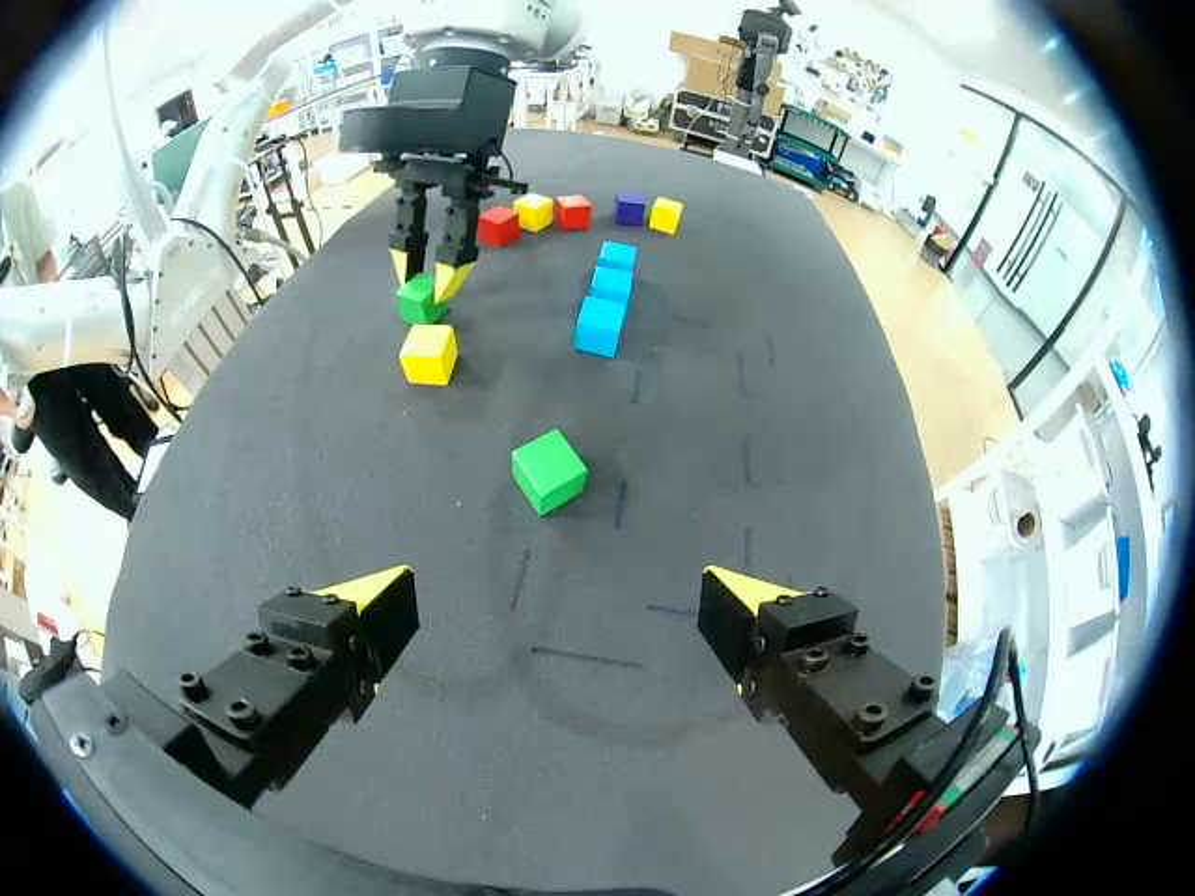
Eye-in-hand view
> How wide is the blue cube at 600,322, for grasping purposes? A rough figure will do.
0.03 meters
> Give me the range from the camera to the green cube at 549,471. A rough figure will do.
0.20 meters
> From where this photo was taken, how far away is the blue cube at 600,322? A rough figure will do.
0.27 meters
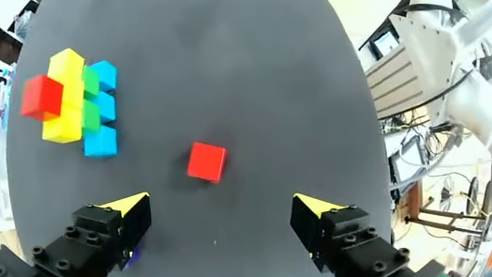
> How wide is the red cube at 207,158, for grasping purposes? A rough figure will do.
0.03 meters
> Give me the range from the camera to the red cube at 207,158. A rough figure will do.
0.18 meters
> From where this photo was taken, how far away is the green cube at 91,119? A rough figure will do.
0.17 meters
